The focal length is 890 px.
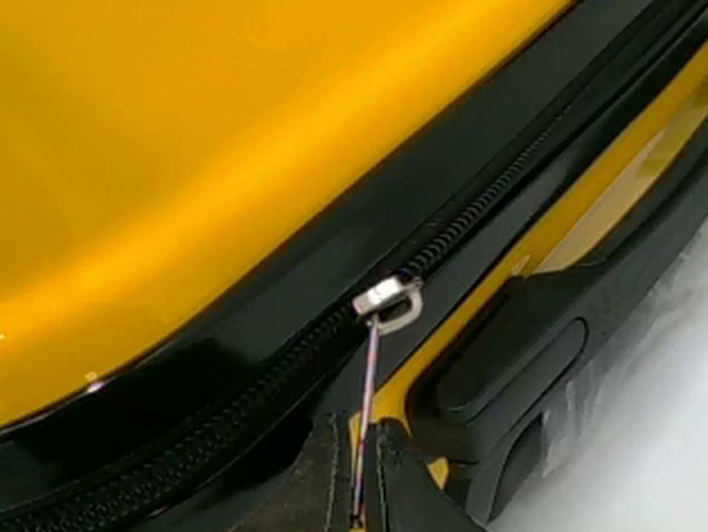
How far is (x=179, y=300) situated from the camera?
0.417 ft

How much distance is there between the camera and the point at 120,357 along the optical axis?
124mm

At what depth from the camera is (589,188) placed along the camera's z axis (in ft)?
0.663

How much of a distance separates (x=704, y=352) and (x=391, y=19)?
203mm

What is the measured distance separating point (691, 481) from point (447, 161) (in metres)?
0.153

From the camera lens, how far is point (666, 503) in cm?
25.2

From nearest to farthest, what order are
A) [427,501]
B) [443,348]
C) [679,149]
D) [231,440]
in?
[427,501], [231,440], [443,348], [679,149]

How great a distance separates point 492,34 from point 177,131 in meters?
0.066

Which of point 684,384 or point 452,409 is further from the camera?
point 684,384

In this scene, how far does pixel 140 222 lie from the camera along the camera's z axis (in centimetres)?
12.4

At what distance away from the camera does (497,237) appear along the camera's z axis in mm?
172

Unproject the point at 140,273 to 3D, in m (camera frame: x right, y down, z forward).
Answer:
(-0.029, 0.001, 0.123)

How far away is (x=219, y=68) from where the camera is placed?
0.417 ft

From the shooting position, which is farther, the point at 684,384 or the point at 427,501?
the point at 684,384

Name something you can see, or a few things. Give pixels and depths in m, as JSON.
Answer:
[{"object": "side handle", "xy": [630, 244], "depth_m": 0.204}, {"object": "slider", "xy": [386, 305], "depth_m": 0.147}]

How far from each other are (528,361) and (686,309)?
0.165m

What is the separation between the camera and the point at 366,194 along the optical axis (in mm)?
144

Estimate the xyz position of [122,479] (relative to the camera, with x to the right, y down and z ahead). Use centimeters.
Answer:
(-3.4, 3.1, 13.0)
